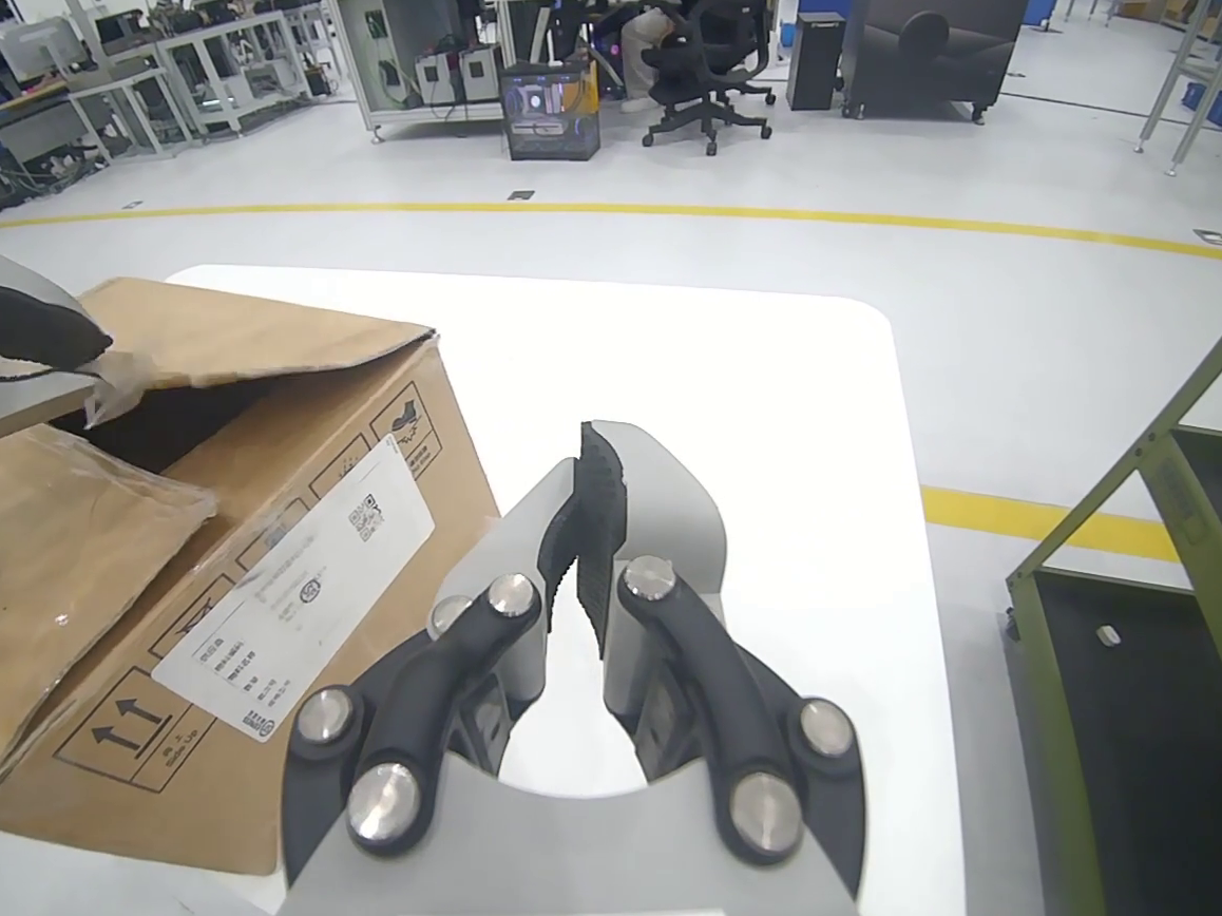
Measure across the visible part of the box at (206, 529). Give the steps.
Real span ≈ 26.5 cm
Edges: (152, 858), (245, 297)
Span in the image = √((245 - 152)² + (858 - 297)²) = 569 px
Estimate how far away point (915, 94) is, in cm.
252.3
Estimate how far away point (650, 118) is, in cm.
285.6
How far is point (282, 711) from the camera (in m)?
0.22
